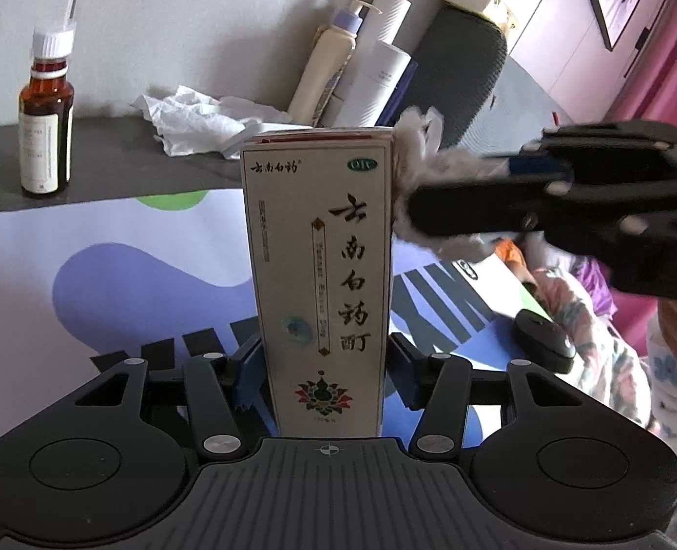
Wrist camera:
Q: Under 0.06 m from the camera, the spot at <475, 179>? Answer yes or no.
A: no
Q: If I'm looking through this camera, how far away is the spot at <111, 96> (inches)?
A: 11.7 in
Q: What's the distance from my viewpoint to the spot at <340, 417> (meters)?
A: 0.147 m
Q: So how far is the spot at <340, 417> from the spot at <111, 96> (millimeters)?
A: 376 mm
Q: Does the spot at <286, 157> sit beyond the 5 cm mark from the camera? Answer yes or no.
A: yes
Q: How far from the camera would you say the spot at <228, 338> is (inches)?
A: 8.4 in
